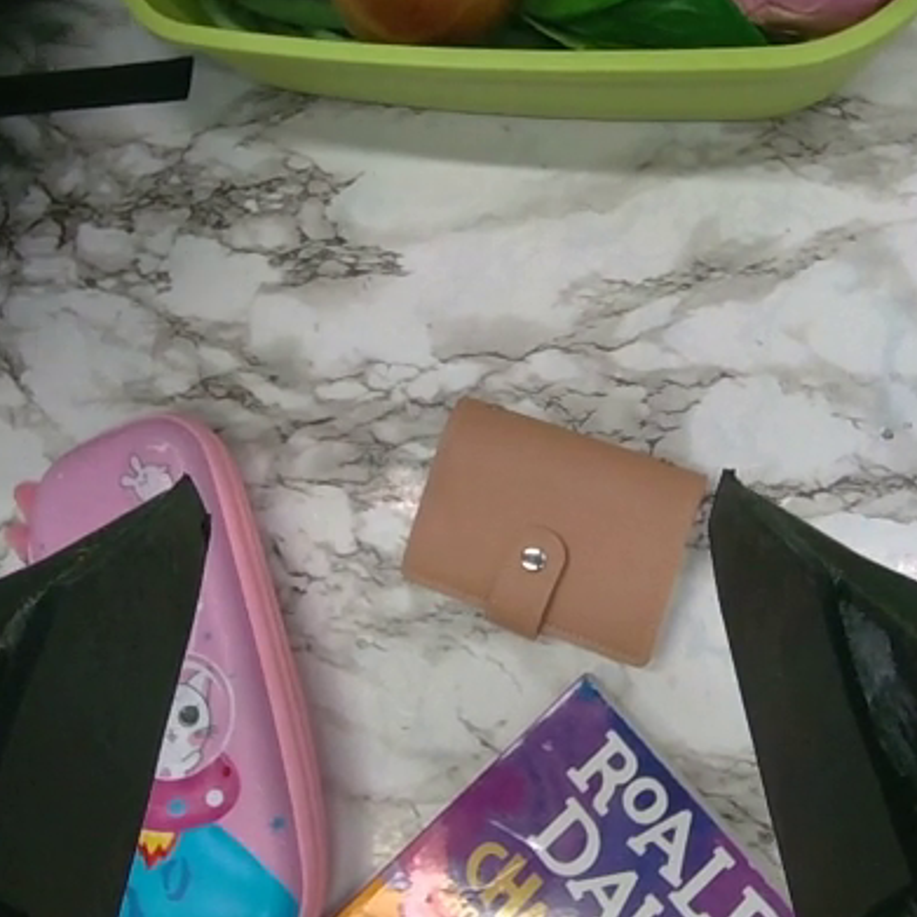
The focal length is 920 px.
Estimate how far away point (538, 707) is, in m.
0.358
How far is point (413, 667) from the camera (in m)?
0.375
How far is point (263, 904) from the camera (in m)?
0.327
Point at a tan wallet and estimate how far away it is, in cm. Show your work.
Pixel: (552, 533)
Edge pixels: (424, 494), (681, 575)
Size in the image = √((681 - 424)² + (575 - 494)²) = 269 px
True size ≈ 10.5 cm
Depth = focal length · true size / size in the image = 920 · 10.5 / 269 = 35.9 cm
